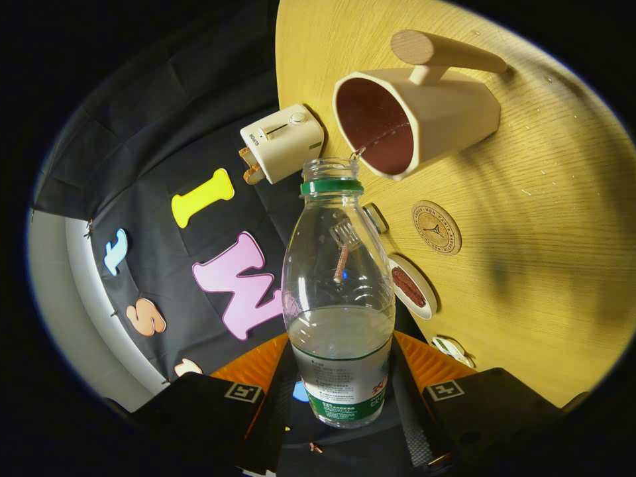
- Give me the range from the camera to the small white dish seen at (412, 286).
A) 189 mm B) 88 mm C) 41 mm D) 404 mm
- D) 404 mm
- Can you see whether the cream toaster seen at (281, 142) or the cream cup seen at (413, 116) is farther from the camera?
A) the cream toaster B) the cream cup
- A) the cream toaster
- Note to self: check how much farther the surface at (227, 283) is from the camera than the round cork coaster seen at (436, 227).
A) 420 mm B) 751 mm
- A) 420 mm
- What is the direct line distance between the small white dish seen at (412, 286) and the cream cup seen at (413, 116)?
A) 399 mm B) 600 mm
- A) 399 mm
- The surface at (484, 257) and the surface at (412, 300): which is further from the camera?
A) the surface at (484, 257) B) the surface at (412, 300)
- B) the surface at (412, 300)
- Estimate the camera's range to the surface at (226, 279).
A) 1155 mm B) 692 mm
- B) 692 mm
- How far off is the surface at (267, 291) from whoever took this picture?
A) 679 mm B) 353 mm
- A) 679 mm
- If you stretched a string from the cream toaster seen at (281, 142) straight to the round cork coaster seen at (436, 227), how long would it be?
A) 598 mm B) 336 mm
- B) 336 mm
